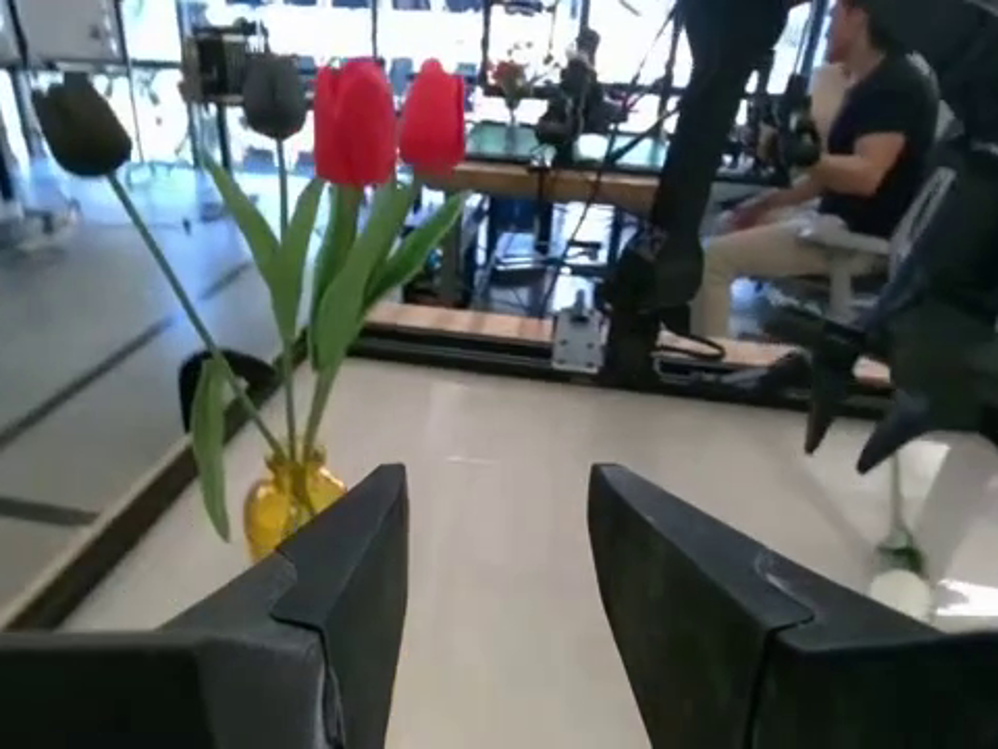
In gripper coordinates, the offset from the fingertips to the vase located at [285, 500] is 10 cm to the left, 14 cm down and 24 cm forward.
